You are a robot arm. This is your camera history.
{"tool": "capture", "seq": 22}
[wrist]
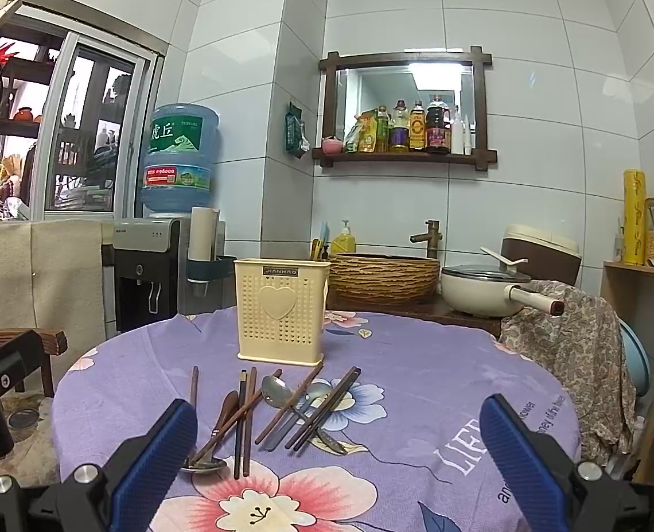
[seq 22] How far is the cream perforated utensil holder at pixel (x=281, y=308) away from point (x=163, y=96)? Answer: 128.6 cm.
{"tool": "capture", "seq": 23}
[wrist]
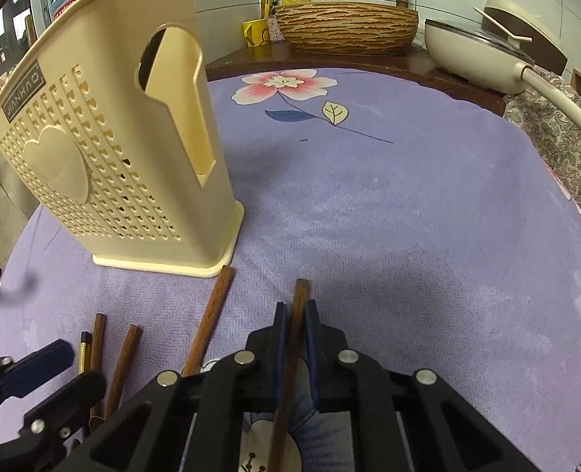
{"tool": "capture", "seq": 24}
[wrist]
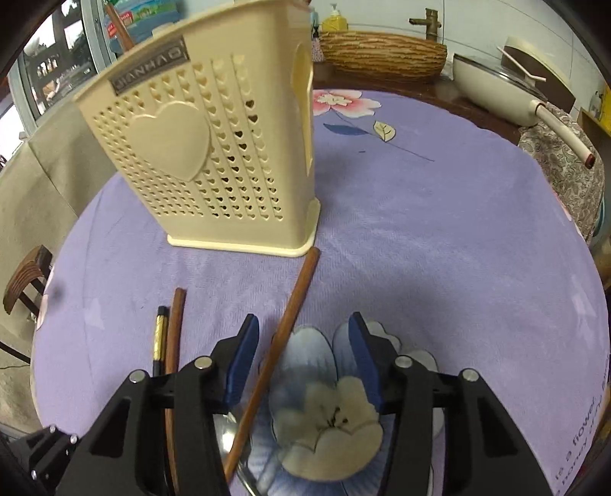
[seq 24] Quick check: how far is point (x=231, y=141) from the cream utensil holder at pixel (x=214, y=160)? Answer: 1.8 cm.
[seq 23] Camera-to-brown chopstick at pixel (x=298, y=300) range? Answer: 12.9 cm.
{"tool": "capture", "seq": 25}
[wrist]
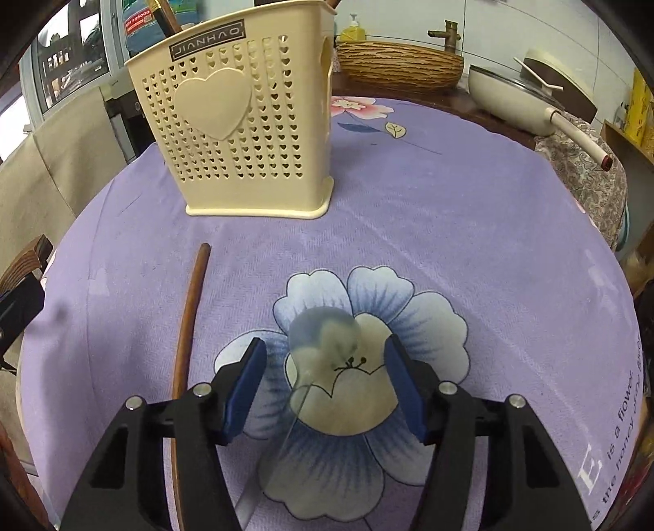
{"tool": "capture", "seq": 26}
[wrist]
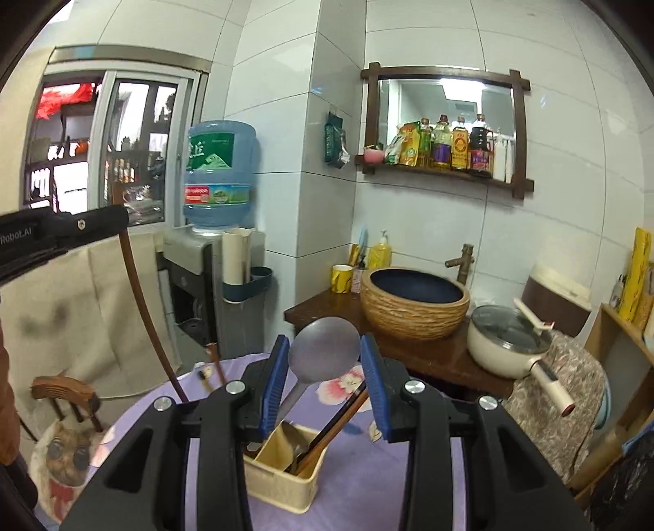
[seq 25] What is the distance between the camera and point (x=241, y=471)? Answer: 8.7 cm.
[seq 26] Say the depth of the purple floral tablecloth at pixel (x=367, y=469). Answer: 32.8 cm.
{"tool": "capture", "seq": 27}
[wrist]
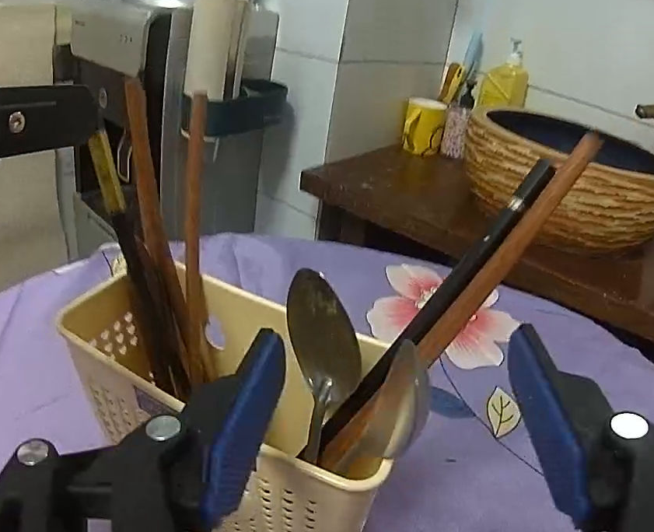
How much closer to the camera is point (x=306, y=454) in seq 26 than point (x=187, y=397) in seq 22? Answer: 14.5 cm.
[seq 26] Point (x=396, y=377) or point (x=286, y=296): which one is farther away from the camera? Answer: Point (x=286, y=296).
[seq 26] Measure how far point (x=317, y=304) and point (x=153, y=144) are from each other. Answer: 101.5 cm.
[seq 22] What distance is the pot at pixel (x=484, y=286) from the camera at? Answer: 88.8 cm.
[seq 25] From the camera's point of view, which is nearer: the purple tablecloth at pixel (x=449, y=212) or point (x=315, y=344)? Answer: Point (x=315, y=344).
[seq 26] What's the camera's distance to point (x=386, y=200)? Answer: 106.3 cm.
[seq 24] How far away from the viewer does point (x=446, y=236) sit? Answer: 16.1 cm.
